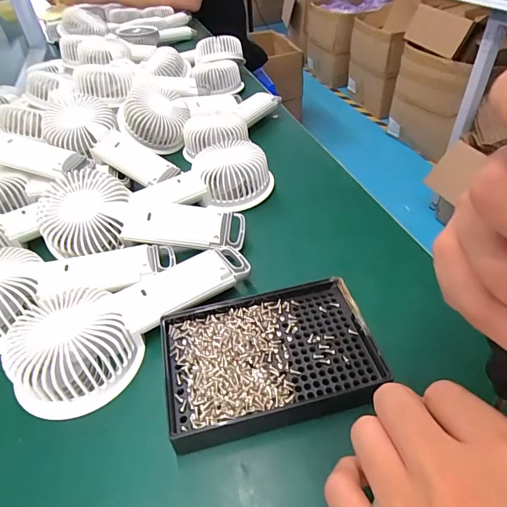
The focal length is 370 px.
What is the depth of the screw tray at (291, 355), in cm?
25.3
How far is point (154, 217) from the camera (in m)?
0.31
